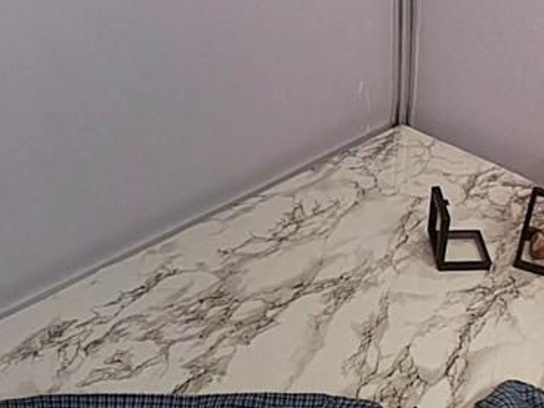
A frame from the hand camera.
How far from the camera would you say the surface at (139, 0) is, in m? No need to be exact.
Roughly 0.54 metres.
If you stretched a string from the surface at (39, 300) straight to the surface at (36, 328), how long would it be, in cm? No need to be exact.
I get 6 centimetres.
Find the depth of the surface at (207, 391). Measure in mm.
About 468 millimetres from the camera.
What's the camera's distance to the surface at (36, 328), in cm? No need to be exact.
The surface at (36, 328) sits about 54 centimetres away.
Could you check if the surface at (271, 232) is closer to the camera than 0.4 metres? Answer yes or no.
No.
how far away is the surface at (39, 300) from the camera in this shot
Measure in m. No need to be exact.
It's about 0.59 metres away.
